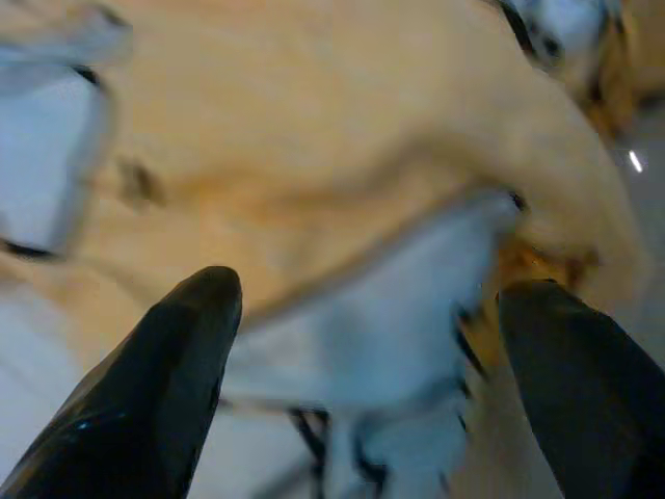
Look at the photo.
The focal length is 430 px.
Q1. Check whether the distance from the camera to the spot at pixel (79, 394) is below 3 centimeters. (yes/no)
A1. no

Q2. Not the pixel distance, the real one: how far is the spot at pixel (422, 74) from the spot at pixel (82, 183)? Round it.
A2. about 16 centimeters

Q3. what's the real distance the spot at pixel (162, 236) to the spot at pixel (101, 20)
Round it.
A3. about 14 centimeters

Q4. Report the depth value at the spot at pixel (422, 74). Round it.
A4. about 19 centimeters

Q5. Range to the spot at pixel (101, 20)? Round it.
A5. about 23 centimeters

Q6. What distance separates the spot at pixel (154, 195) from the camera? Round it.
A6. about 19 centimeters

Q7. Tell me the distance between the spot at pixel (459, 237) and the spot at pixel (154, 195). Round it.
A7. about 14 centimeters

